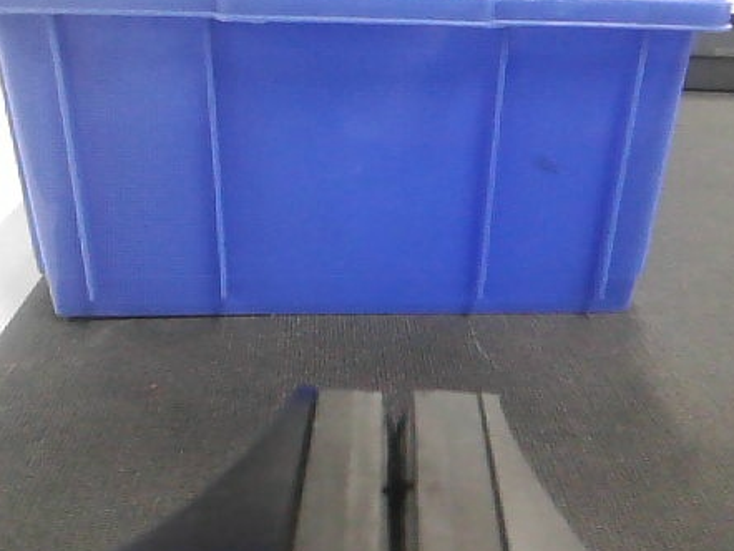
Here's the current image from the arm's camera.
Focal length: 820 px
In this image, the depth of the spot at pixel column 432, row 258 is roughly 0.432m.
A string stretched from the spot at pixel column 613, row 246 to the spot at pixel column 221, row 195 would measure 0.210m.
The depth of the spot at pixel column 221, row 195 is 0.405m.
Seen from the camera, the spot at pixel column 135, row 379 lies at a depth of 0.378m.
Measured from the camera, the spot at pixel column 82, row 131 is 0.382m away.
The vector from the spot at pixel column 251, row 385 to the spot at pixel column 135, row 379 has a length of 0.054m.
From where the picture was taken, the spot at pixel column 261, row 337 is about 0.413m away.
